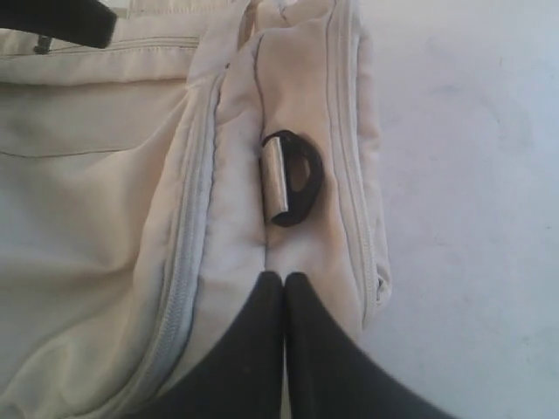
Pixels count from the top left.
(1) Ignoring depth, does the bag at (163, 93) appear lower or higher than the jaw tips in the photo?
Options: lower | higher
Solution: higher
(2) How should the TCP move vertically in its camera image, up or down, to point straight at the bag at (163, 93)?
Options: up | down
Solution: up
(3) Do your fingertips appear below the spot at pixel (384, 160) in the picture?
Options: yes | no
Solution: yes
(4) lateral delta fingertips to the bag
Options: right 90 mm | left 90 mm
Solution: left 90 mm
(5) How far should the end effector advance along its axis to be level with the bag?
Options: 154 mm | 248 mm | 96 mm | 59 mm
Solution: 248 mm
